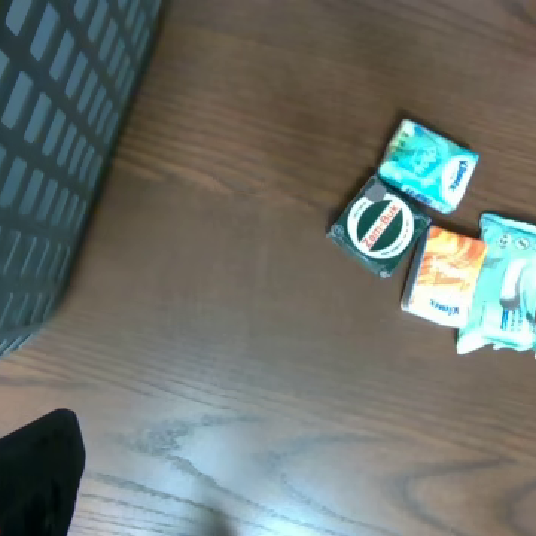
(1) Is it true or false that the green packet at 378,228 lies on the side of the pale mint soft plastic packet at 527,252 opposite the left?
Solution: false
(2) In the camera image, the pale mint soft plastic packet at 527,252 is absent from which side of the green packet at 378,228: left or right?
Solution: left
